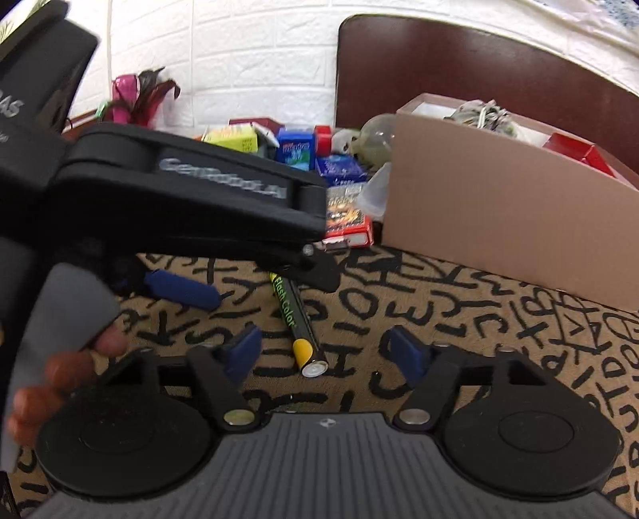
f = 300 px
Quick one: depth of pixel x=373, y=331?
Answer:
0.182 metres
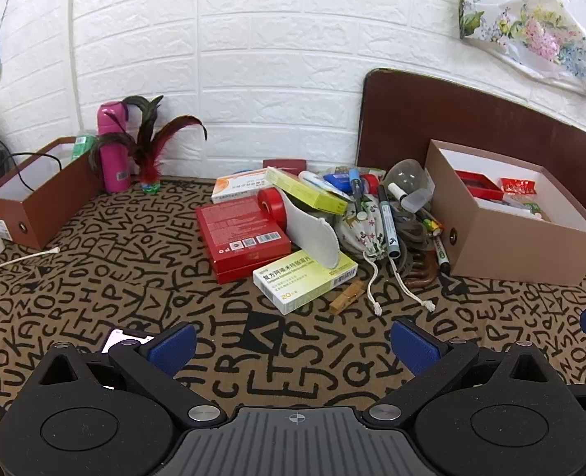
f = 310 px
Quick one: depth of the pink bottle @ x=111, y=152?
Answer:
0.542 metres
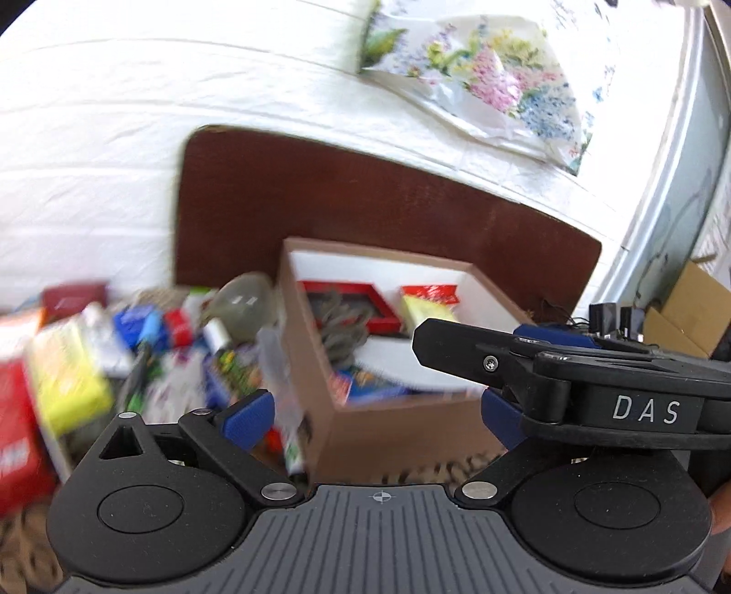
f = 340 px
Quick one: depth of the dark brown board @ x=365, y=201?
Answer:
0.417 metres
